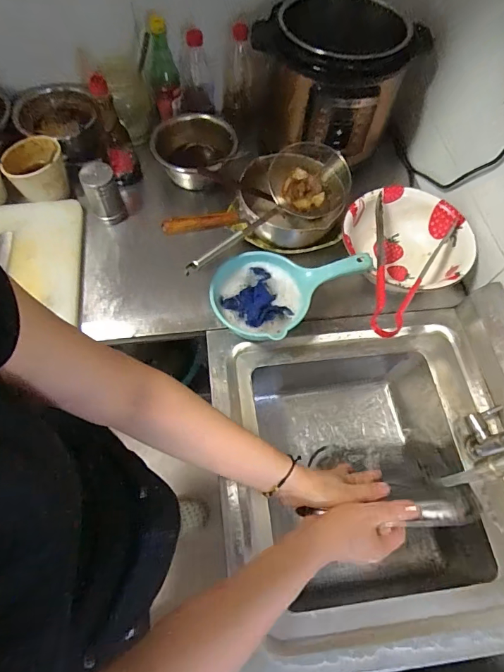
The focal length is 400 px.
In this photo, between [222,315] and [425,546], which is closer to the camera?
[222,315]

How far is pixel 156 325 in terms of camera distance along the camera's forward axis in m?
0.699

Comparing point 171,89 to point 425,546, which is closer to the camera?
point 425,546

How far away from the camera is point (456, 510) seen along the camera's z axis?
0.440 metres

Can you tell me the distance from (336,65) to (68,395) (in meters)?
0.654

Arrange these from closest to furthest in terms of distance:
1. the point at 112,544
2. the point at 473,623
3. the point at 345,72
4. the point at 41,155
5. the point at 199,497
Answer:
the point at 112,544
the point at 473,623
the point at 345,72
the point at 41,155
the point at 199,497

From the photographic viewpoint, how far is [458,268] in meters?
0.690

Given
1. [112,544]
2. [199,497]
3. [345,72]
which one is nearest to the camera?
[112,544]

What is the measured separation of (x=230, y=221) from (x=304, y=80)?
0.277m

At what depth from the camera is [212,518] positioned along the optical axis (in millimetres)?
1251

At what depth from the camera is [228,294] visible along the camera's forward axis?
67.1 cm

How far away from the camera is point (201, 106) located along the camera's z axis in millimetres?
844

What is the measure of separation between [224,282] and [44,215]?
0.378 metres

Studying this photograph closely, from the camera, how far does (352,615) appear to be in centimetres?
54.1

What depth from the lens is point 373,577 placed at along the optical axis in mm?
705

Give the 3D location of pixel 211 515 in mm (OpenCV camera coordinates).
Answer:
(-125, 546, 1252)

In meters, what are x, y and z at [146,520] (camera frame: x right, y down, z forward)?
(-0.134, 0.234, 0.520)

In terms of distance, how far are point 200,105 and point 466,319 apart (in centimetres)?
67.7

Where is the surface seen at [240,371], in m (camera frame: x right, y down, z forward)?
(-0.020, 0.058, 0.664)

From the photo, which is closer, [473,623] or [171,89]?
[473,623]

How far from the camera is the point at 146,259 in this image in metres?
0.757

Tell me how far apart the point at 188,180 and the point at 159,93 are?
0.622ft

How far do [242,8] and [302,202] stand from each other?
1.217 ft
